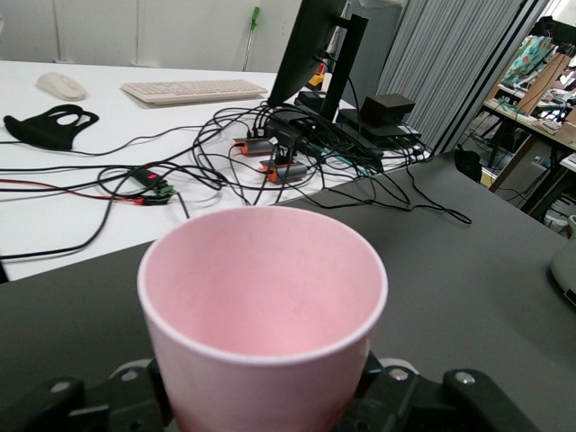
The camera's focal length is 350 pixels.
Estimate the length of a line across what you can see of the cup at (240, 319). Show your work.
Actual size ~ 6.5 cm
Edges: (146, 319), (378, 319)
Size in pixels = 378 - 146 = 232 px
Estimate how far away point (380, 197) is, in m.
0.841
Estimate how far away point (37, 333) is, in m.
0.375
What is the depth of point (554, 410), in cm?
49.7
